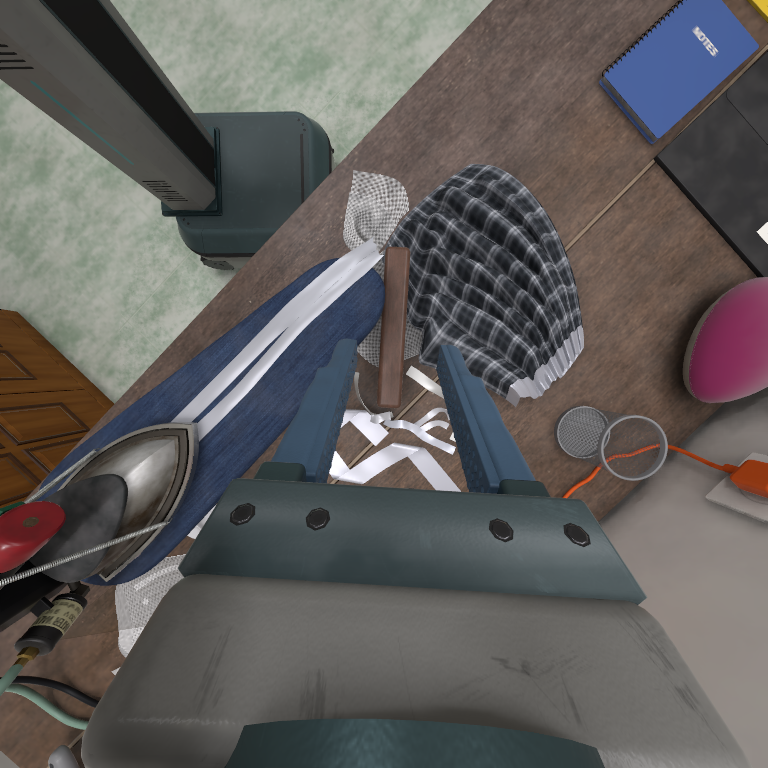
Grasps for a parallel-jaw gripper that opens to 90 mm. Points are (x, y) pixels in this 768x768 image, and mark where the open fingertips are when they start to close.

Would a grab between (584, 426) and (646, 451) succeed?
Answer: Yes

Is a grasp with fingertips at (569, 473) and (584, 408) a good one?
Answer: No

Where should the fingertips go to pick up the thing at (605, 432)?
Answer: [[602, 473], [624, 410]]

